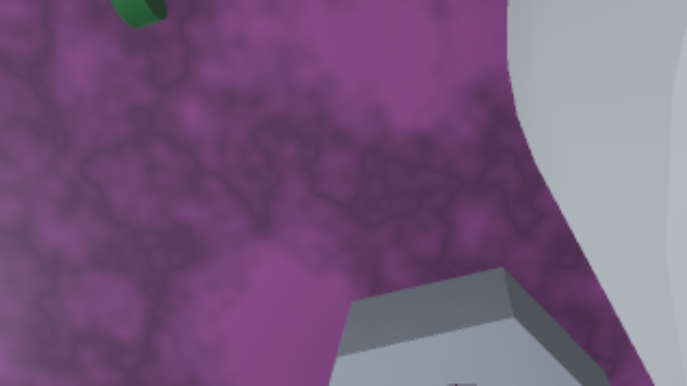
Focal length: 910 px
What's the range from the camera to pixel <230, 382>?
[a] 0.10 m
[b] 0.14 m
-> [b] 0.14 m
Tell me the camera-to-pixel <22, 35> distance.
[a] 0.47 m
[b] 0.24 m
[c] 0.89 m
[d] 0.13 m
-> [d] 0.13 m
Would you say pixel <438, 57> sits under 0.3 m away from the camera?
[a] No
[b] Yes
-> [b] Yes
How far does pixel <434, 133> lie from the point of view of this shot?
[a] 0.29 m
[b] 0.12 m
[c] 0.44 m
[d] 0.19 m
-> [b] 0.12 m
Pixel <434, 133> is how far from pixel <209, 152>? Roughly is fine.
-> 0.03 m
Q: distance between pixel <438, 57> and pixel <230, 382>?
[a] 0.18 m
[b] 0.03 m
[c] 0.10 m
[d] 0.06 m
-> [d] 0.06 m
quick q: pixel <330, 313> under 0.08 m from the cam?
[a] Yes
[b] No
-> [b] No
